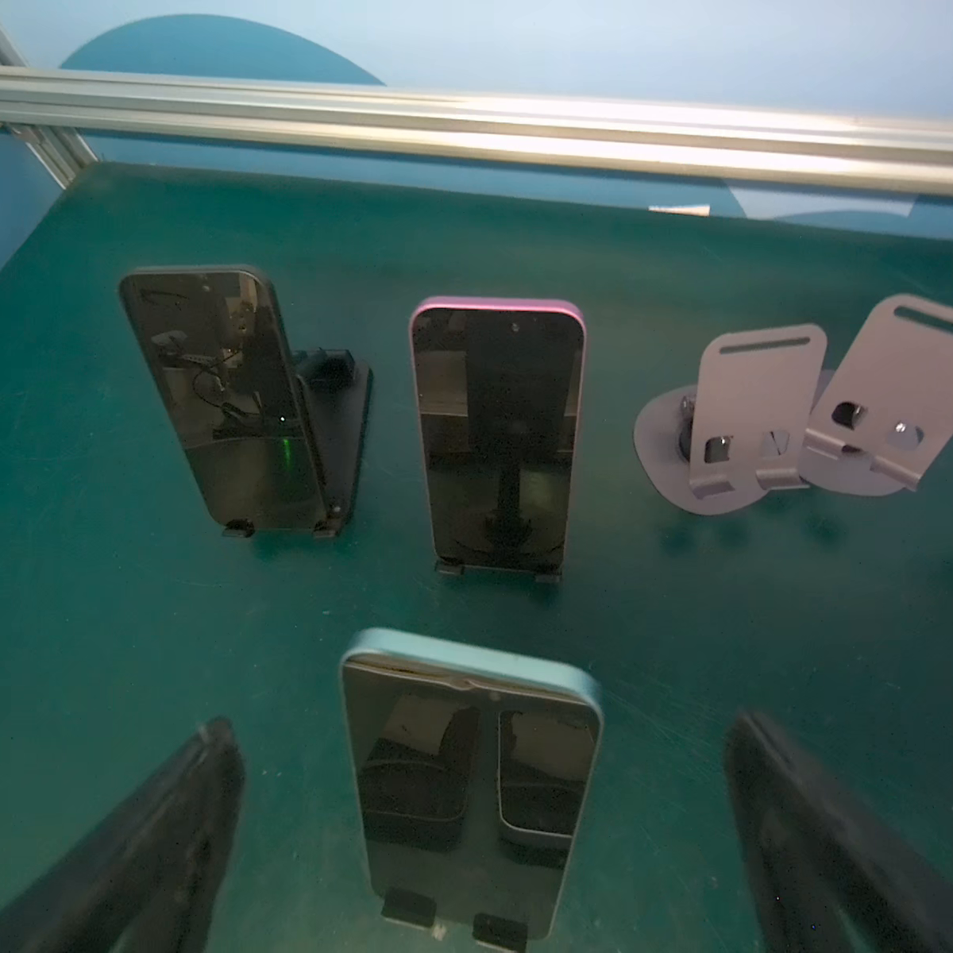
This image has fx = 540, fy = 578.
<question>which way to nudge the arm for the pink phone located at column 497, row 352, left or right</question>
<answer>right</answer>
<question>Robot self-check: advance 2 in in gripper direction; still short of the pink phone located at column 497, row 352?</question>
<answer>yes</answer>
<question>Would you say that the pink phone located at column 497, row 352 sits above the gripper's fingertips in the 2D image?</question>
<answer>yes</answer>
